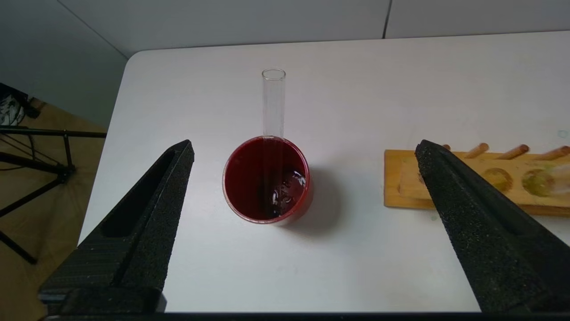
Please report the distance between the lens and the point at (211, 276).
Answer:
About 339 millimeters.
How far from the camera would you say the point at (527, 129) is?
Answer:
About 316 millimeters.
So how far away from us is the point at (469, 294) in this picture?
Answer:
About 285 millimeters.
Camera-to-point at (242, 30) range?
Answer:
About 396 millimeters.
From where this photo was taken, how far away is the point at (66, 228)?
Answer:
About 1314 millimeters.
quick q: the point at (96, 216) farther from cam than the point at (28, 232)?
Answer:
No.
